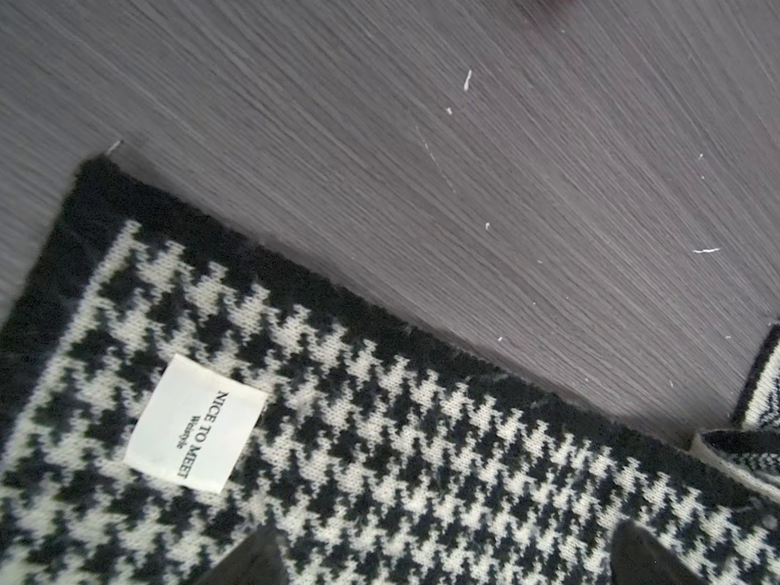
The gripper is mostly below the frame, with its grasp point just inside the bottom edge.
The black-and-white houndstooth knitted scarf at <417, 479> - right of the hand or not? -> no
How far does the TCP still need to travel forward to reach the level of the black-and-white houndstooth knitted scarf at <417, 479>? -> 0.09 m
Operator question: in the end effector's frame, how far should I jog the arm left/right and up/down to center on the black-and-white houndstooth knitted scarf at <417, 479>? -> 0.01 m left, then 0.07 m down
